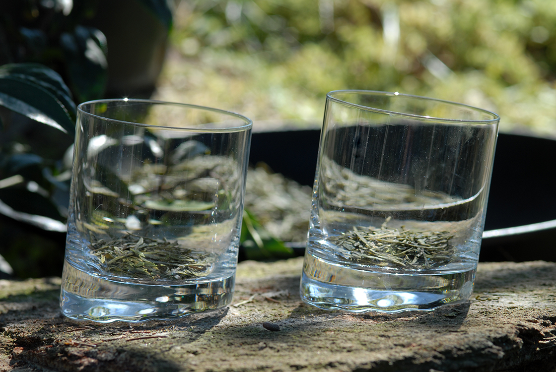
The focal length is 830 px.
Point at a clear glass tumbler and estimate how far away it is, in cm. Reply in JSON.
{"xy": [153, 210], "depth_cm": 37.1}
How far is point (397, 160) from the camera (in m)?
0.365
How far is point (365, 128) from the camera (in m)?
0.367
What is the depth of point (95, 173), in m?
0.363
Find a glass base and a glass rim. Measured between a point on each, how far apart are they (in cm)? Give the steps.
Glass base: pixel (137, 297), depth ≈ 35.9 cm
Glass rim: pixel (406, 114), depth ≈ 35.4 cm
Offset in the image plane ≈ 14.1 cm
Depth offset = 35.9 − 35.4 = 0.5 cm
Total distance = √(offset in the image plane² + depth offset²) = √(14.1² + 0.5²) = 14.1 cm
